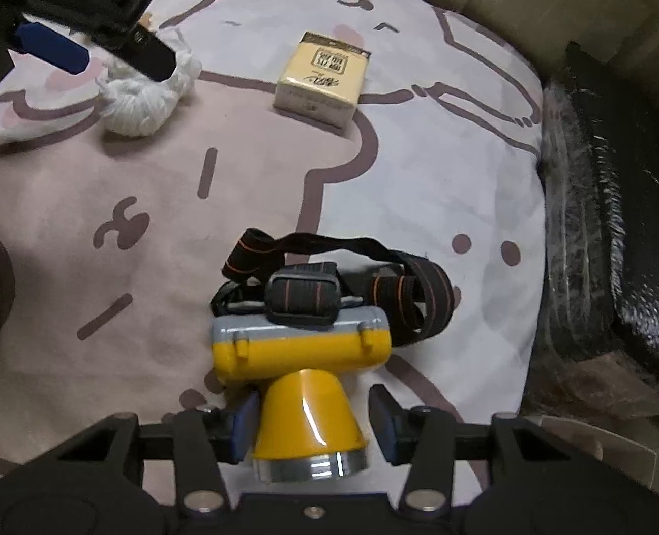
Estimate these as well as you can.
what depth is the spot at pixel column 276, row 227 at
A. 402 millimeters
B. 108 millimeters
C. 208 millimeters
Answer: C.
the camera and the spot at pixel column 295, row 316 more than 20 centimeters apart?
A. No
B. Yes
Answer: A.
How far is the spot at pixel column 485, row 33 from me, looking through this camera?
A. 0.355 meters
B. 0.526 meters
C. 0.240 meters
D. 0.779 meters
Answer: A.
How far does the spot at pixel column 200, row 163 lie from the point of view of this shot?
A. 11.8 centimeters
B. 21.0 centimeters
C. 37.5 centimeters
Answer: B.
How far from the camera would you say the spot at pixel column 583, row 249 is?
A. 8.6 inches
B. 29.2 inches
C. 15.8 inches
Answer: A.
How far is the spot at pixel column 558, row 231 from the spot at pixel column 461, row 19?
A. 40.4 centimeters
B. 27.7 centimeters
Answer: B.
